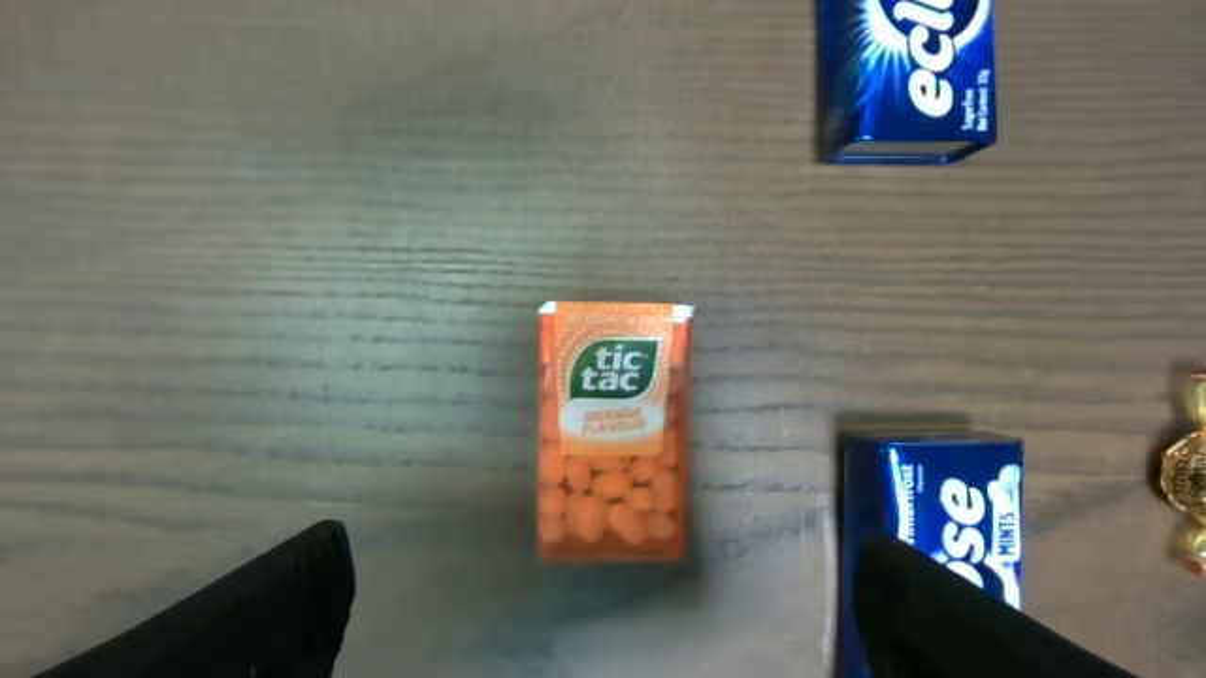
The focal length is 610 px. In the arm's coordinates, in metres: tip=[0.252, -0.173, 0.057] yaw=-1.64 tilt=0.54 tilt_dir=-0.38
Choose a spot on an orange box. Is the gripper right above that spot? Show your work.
Orange box: at (613, 464)
Spot straight below the gripper: (564, 491)
Error right in the image ≈ 0.012 m
Error up in the image ≈ 0.007 m
Image right, in the arm's axes = (cos(yaw), sin(yaw)) = (cos(-1.64), sin(-1.64)) = (-0.069, -0.998)
Image up, in the arm's axes = (-sin(yaw), cos(yaw)) = (0.998, -0.069)
Move = error right × image right + error up × image up = 0.012 × (-0.069, -0.998) + 0.007 × (0.998, -0.069) = (0.006, -0.012) m
New position = tip + move = (0.252, -0.173) + (0.006, -0.012) = (0.258, -0.185) m
Length of the move = √(0.006² + (-0.012)²) = 0.013 m
Lined up (within 0.02 m)? 0.013 < 0.02, so yes
